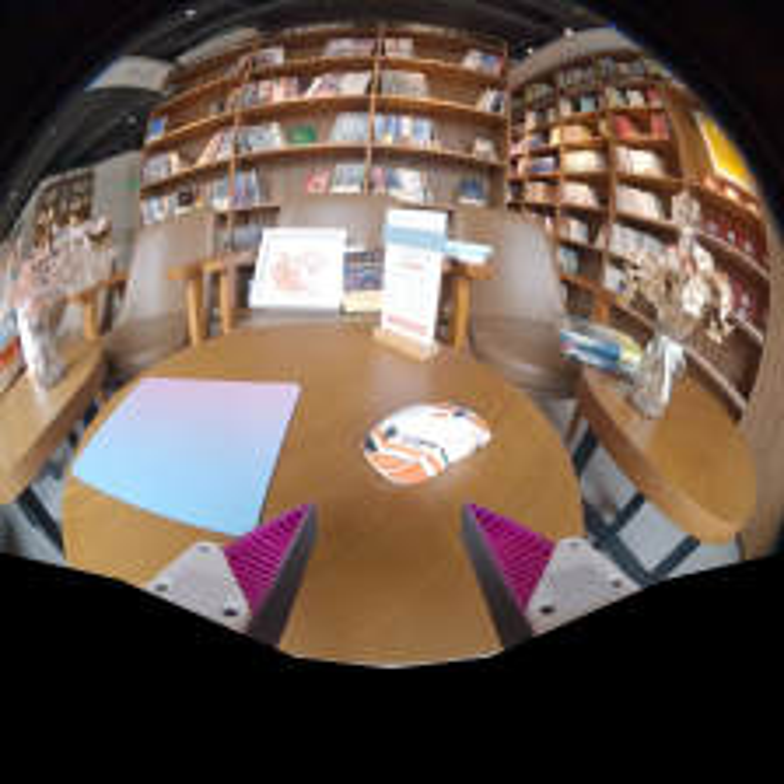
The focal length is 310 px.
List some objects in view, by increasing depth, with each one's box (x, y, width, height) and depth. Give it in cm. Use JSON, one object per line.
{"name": "pink and blue mouse pad", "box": [74, 378, 227, 158], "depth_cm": 25.0}
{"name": "book", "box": [560, 312, 84, 59], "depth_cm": 52.2}
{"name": "brown leather chair", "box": [70, 206, 147, 182], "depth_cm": 77.2}
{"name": "white framed picture", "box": [248, 228, 98, 80], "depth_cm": 89.2}
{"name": "book", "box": [343, 245, 42, 67], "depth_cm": 90.7}
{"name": "brown leather chair", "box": [234, 192, 168, 137], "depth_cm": 93.5}
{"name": "brown leather chair", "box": [455, 206, 123, 193], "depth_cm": 102.2}
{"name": "book", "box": [472, 133, 25, 28], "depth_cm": 138.8}
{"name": "book", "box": [304, 172, 25, 20], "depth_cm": 162.2}
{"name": "book", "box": [458, 178, 28, 28], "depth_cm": 162.5}

